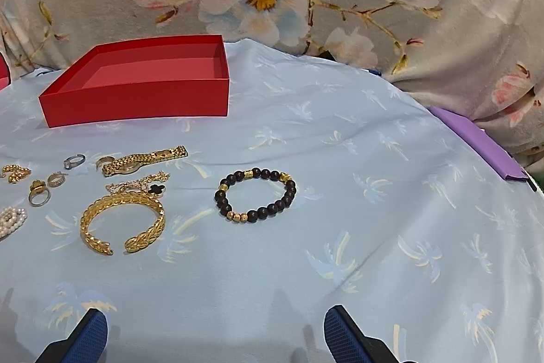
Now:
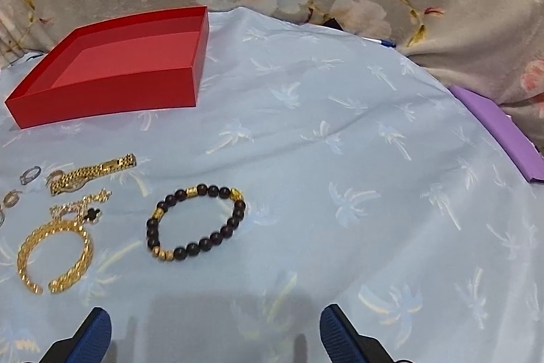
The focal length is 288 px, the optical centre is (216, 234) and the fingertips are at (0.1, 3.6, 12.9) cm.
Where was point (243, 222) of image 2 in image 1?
[296, 197]
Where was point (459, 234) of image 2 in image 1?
[455, 210]
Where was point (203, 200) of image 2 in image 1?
[257, 181]
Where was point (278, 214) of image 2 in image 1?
[321, 192]
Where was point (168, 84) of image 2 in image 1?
[203, 93]
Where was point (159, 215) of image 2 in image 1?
[225, 189]
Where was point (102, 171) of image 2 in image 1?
[155, 159]
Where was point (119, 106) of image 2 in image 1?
[154, 111]
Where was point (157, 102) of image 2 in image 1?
[191, 110]
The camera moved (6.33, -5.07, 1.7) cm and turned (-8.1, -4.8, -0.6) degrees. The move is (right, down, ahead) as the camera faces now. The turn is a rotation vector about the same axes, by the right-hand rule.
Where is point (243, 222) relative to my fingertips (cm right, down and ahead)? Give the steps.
Match in image 1: (296, 197)
Lens distortion: small
Corrected for the turn = (296, 197) rotated by (8.1, 4.8, 0.6) degrees = (326, 154)
Shift in x = 326 - 243 = 83 px
Pixels from centre = 326 - 216 = 110 px
Depth = (focal length × move right - pixels from centre × move ahead) / shift = (288 × 6.33 - 110 × 1.7) / 83 = (1823.04 - 187) / 83 = 1636.04 / 83 = 19.7 cm
Right of the camera = (x - centre x) × depth / focal length = (243 - 216) × 19.7 / 288 = 1.8 cm
Down from the camera = (y - centre y) × depth / focal length = (222 - 234) × 19.7 / 288 = -0.8 cm
From the fingertips = (right, down, depth) - fingertips = (1.8, -0.8, 19.7) - (0.1, 3.6, 12.9) = (1.7, -4.4, 6.8) cm
Is that point where the fingertips would close? no
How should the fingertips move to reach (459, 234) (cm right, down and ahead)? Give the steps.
Match in image 1: (455, 210)
Lens distortion: too large to triangulate
Depth ≈ 17.7 cm
Right of the camera ≈ 20.3 cm
Down from the camera ≈ 0.0 cm
From the fingertips = (right, down, depth) - fingertips = (20.3, 0.0, 17.7) - (0.1, 3.6, 12.9) = (20.2, -3.6, 4.8) cm
Is that point where the fingertips would close? no
